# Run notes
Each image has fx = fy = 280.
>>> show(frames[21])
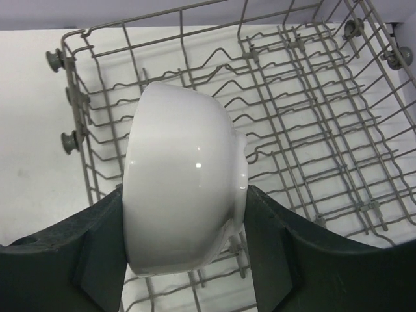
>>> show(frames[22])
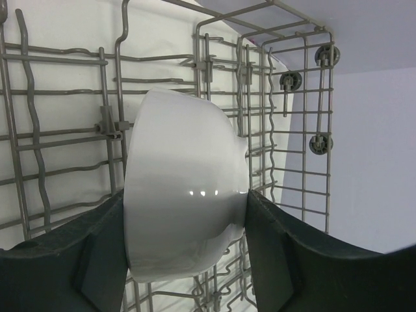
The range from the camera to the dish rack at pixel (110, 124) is 0.231 m.
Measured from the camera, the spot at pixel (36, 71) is 0.184 m away.
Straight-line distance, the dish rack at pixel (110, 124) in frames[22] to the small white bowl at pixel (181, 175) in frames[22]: 0.140 m.
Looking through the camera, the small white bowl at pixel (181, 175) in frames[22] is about 0.114 m away.
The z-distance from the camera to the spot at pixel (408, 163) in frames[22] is 0.447 m.
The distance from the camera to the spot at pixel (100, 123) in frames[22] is 0.225 m.
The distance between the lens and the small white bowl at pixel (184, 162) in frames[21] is 0.116 m.
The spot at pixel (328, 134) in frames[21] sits 0.453 m from the camera.
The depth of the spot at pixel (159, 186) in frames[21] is 0.113 m.
